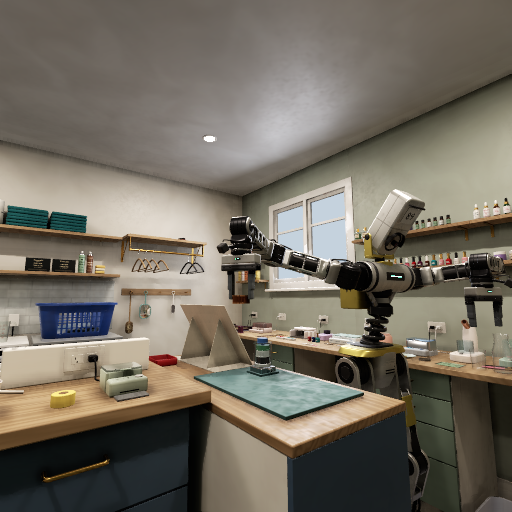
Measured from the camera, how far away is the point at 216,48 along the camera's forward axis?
5.608 ft

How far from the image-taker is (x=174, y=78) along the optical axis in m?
1.94

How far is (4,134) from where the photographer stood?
8.515ft

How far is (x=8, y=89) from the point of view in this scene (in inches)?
80.21

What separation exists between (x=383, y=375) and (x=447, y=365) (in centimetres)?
58.6

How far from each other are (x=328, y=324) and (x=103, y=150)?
8.633 ft

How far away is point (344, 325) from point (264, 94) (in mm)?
1953

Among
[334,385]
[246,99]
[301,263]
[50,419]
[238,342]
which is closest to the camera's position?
[50,419]

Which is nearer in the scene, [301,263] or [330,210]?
[301,263]

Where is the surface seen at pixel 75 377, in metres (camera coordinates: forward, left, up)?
(0.987, 0.572, -0.385)

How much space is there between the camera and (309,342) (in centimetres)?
249.1

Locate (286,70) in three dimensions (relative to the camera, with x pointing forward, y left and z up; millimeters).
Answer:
(1877, -184, 1118)

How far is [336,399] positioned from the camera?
2.875ft

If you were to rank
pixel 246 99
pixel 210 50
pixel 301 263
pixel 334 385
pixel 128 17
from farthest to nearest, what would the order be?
pixel 246 99 → pixel 210 50 → pixel 128 17 → pixel 301 263 → pixel 334 385

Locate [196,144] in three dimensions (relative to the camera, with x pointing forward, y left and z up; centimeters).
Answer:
(277.8, 53.1, 99.4)

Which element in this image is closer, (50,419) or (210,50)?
(50,419)

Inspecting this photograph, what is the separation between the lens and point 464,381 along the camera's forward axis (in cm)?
168.1

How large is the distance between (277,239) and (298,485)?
3.04m

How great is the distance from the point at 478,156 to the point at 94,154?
314.0 cm

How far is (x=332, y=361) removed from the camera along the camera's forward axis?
2.75 metres

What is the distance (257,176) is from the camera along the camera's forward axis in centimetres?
351.7

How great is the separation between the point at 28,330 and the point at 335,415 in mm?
2846
